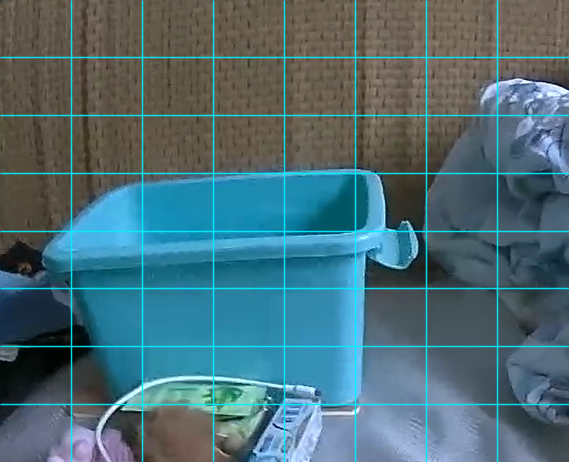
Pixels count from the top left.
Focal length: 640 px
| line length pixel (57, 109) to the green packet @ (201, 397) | 46.6 centimetres |
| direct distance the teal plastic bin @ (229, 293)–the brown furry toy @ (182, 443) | 11.1 centimetres |
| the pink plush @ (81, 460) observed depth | 39.9 centimetres |
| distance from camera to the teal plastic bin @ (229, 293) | 45.9 centimetres |
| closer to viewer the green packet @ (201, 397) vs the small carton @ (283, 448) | the small carton |
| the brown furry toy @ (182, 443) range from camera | 41.2 centimetres |
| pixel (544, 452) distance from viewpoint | 41.2 centimetres |
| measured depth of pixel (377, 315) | 64.4 centimetres |
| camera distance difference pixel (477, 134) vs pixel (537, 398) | 18.8 centimetres |
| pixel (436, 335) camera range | 59.0 centimetres |
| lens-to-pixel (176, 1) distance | 72.9 centimetres |
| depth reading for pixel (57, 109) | 76.2 centimetres |
